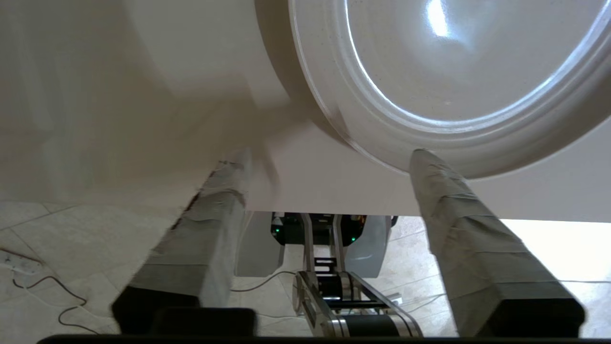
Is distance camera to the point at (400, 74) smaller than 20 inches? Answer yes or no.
yes
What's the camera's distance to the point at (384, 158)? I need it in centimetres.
around 18.5 centimetres
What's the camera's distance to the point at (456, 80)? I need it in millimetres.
around 183 millimetres
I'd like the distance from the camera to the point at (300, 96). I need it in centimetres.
around 17.5 centimetres
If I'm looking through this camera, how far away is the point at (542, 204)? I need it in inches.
around 9.5 inches
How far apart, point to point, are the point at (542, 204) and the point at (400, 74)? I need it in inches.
around 6.6 inches
